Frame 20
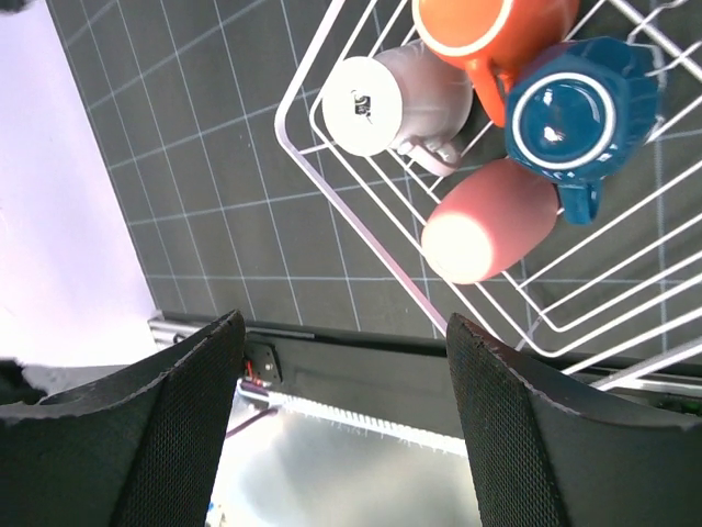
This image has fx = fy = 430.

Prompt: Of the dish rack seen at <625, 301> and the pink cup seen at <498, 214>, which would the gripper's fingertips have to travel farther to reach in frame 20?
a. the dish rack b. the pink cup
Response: a

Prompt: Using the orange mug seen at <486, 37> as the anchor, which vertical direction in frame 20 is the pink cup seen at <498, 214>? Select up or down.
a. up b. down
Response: b

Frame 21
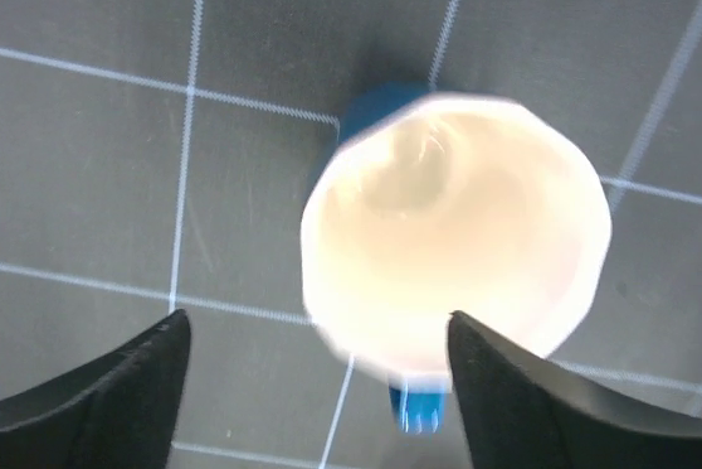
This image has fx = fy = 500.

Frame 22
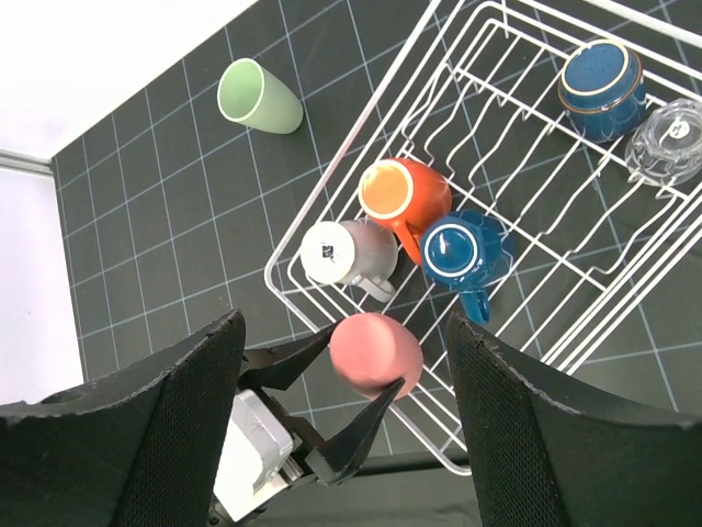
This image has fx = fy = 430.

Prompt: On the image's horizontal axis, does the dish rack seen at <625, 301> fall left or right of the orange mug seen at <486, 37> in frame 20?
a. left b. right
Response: b

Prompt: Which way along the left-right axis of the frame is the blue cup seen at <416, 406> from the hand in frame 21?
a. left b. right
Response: b

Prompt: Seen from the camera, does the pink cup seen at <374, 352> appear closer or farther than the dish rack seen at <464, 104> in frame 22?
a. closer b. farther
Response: a

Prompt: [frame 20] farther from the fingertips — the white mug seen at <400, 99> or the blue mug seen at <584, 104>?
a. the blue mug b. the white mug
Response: b

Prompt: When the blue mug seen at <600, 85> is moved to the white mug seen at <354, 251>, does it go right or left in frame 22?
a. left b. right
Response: a

